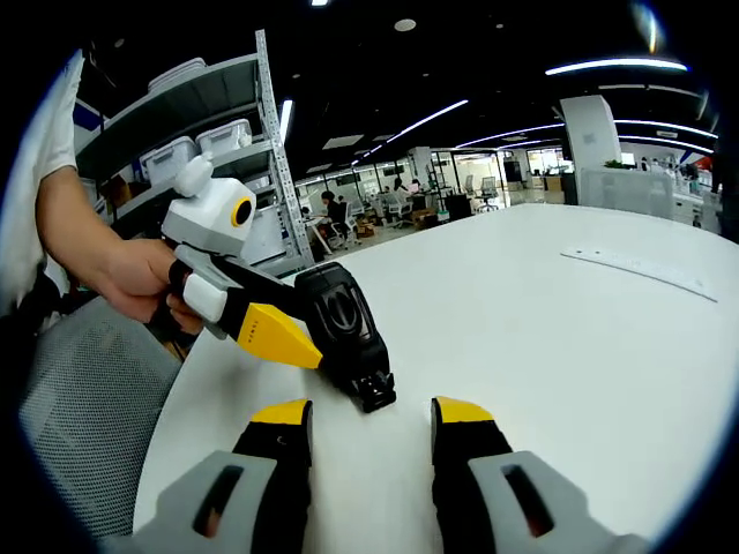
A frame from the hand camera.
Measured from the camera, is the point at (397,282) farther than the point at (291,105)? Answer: No
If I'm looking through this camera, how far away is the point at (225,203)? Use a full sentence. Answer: The z-distance from the camera to the point at (225,203) is 0.159 m.
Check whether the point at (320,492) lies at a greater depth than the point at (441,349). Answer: No
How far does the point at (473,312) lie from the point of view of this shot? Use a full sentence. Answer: The camera is separated from the point at (473,312) by 0.226 m.
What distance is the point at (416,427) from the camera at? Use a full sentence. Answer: Measured from the camera, the point at (416,427) is 0.125 m away.
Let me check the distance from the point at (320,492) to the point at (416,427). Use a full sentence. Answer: The straight-line distance between the point at (320,492) and the point at (416,427) is 0.068 m.
